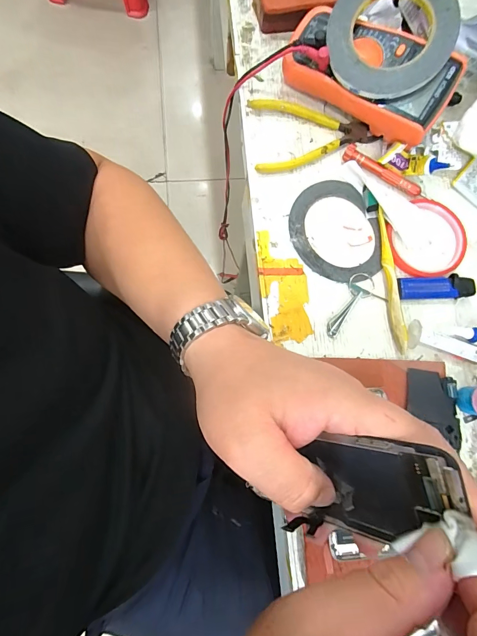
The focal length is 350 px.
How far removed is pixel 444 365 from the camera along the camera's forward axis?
1.207 feet

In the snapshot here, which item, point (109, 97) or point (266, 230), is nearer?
point (266, 230)

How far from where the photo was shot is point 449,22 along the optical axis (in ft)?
1.16

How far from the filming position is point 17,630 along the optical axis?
19.4 cm

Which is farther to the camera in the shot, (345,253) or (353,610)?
(345,253)

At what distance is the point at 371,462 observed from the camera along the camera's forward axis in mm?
166

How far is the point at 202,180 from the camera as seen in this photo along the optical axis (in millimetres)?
1250

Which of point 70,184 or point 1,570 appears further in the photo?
point 70,184

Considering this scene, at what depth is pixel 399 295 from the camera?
375 mm

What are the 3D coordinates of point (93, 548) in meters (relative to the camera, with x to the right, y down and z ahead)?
(-0.110, 0.175, 0.259)

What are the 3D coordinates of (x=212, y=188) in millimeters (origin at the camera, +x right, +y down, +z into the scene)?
(-90, -460, 1231)

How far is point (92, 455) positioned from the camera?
259 millimetres

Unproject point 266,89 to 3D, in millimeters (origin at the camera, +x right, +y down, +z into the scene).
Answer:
(34, -277, 423)

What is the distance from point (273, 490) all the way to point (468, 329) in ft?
1.03

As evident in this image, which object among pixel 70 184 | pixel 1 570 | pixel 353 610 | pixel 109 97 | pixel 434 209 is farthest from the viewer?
pixel 109 97

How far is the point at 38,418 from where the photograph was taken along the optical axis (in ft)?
0.71

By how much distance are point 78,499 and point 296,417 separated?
178mm

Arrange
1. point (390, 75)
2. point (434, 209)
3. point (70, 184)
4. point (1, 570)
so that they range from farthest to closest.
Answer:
point (434, 209)
point (390, 75)
point (70, 184)
point (1, 570)

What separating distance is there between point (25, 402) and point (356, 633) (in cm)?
20.1

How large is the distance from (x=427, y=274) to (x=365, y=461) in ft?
0.92

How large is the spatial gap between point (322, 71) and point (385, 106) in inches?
3.12

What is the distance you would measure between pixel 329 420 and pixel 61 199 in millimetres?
251

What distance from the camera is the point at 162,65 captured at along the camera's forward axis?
138.7 cm
